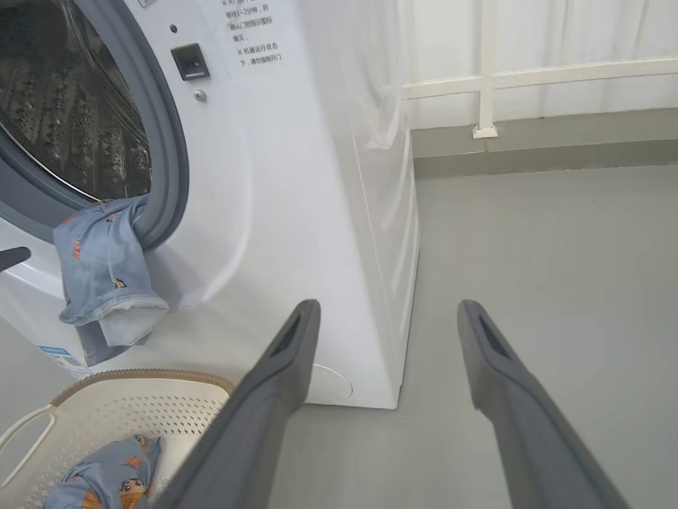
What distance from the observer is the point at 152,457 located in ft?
1.638

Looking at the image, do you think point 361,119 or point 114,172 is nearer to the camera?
point 361,119

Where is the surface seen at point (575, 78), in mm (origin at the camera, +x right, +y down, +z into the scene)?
(587, -439, 801)

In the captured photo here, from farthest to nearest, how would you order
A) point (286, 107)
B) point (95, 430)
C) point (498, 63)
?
point (498, 63)
point (95, 430)
point (286, 107)

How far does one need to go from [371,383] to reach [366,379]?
10mm

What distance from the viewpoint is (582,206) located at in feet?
2.391

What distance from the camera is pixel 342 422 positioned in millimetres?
480

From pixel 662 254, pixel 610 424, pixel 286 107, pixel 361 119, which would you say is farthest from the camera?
pixel 662 254

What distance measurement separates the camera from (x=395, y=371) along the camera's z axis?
43.4 cm

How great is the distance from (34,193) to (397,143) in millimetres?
439

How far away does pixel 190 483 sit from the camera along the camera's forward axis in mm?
56

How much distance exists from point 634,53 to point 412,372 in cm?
94.8

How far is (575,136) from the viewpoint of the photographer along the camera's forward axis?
34.28 inches

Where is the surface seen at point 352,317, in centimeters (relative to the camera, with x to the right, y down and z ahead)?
(1.3, 6.2, 34.4)

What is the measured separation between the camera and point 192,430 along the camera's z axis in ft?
1.689

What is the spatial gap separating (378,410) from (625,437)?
0.303 meters

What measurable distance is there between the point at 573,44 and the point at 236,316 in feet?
3.278

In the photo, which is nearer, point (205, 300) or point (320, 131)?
point (320, 131)

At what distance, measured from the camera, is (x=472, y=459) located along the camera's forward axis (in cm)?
40.0

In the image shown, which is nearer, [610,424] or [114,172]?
[610,424]

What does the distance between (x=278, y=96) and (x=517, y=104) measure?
1.018 m

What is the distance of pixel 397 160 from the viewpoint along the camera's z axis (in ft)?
1.513

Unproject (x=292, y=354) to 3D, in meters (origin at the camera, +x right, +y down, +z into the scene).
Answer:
(-0.011, 0.023, 0.081)
